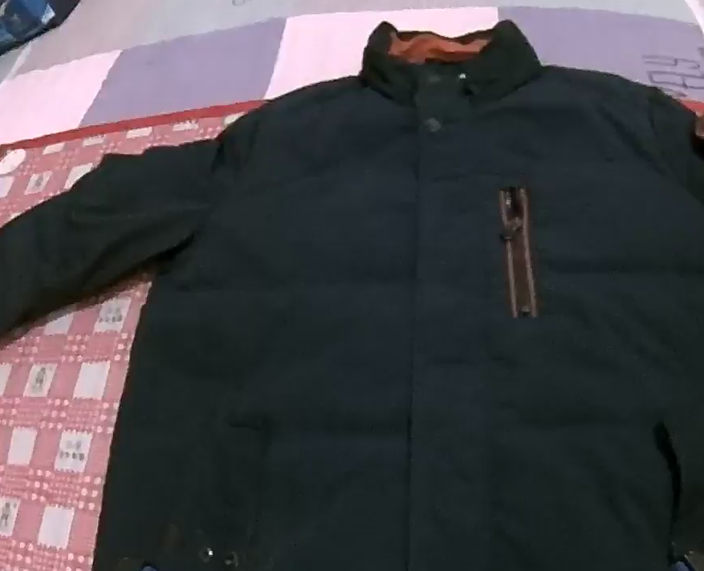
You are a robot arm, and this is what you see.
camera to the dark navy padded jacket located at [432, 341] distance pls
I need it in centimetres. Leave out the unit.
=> 43.6
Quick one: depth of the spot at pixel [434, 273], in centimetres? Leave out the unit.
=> 47.9
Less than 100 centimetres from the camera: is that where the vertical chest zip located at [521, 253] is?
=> yes
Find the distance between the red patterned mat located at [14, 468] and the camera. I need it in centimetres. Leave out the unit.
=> 44.9
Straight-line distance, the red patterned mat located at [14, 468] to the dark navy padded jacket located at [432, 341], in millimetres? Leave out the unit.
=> 462
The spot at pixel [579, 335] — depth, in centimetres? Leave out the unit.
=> 40.8
